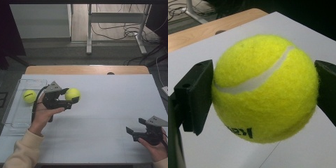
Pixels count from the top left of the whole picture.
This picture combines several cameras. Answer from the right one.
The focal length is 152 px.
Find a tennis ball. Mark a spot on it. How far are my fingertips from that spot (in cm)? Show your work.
Where the fingertips would meet: pixel (259, 77), depth ≈ 10.8 cm
Tennis ball: pixel (264, 87), depth ≈ 6.4 cm
Ahead = object depth − fingertip depth = 6.4 − 10.8 = -4.4 cm
Right of the fingertips ≈ 0.0 cm
Down from the fingertips ≈ 0.6 cm
Distance = √(ahead² + right² + down²) = √((-4.4)² + 0.0² + 0.6²) = 4.4 cm
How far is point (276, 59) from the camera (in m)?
0.067
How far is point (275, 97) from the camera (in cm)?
6.4
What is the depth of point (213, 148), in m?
0.216
